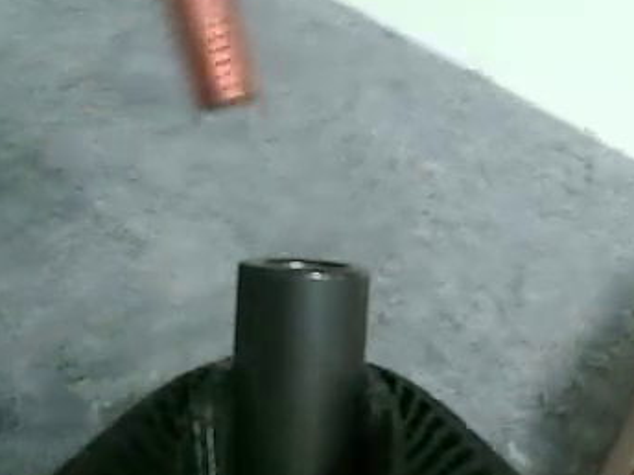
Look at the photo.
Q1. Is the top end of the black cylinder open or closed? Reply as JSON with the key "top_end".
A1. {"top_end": "open"}

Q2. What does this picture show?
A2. A dark, hollow cylinder sits between black ribbed gripper parts above a mottled grey surface, with a blurry copper-red cylindrical object near the top and a white area in the upper right corner.

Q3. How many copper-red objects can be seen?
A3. There is one copper-red object.

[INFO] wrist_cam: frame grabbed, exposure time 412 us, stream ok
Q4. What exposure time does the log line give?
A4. 412 us

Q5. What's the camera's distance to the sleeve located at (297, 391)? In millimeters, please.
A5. around 114 mm

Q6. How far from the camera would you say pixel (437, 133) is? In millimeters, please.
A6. around 418 mm

